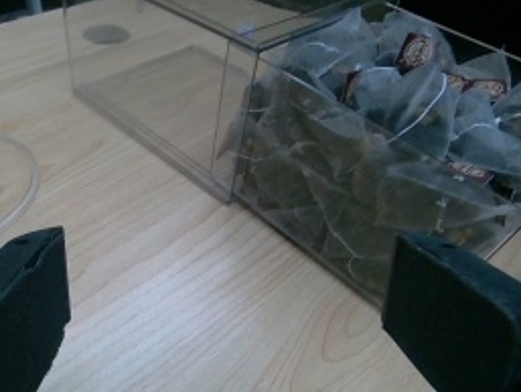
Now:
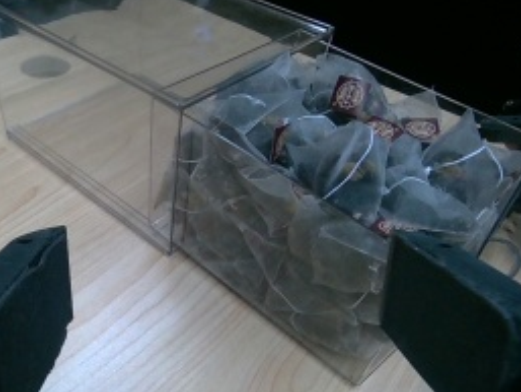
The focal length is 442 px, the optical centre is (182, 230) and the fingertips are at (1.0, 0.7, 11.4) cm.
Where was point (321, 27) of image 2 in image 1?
out of view
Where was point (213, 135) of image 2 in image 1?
[287, 78]
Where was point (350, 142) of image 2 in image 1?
[421, 87]
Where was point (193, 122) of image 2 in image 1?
[268, 66]
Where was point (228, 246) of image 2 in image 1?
[289, 194]
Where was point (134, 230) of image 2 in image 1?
[195, 181]
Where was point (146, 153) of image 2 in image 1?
[213, 107]
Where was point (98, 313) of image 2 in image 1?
[160, 252]
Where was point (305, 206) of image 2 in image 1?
[374, 145]
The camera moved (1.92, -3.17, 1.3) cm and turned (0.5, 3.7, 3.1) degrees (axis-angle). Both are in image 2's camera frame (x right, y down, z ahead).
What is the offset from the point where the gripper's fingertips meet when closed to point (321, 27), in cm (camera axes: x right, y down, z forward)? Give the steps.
In image 1: out of view, so can't triangulate
Depth ≈ 29.5 cm
Right of the camera = (x - centre x) × depth / focal length = (321 - 182) × 29.5 / 442 = 9.3 cm
Down from the camera = (y - centre y) × depth / focal length = (27 - 230) × 29.5 / 442 = -13.5 cm
Offset = (right, down, depth) - fingertips = (9.3, -13.5, 29.5) - (1.0, 0.7, 11.4) = (8.3, -14.2, 18.1) cm
If I closed now, would that point be between the fingertips? no
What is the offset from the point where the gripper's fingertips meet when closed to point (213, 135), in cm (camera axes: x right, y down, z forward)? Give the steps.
In image 1: (287, 78)
Lens distortion: small
With the camera's turn undone = (287, 78) rotated by (-0.5, -3.7, -3.1) degrees = (249, 80)
Disparity in y = 80 - 135 = -55 px
Pixels from centre = 80 - 230 = -150 px
Depth = (focal length × move down - pixels from centre × move ahead) / disparity = (442 × (-3.17) - (-150) × 1.3) / (-55) = (-1401.14 - (-195)) / (-55) = -1206.14 / (-55) = 21.9 cm
Right of the camera = (x - centre x) × depth / focal length = (213 - 182) × 21.9 / 442 = 1.5 cm
Down from the camera = (y - centre y) × depth / focal length = (135 - 230) × 21.9 / 442 = -4.7 cm
Offset = (right, down, depth) - fingertips = (1.5, -4.7, 21.9) - (1.0, 0.7, 11.4) = (0.5, -5.4, 10.5) cm
If I closed now, would that point be between the fingertips? no
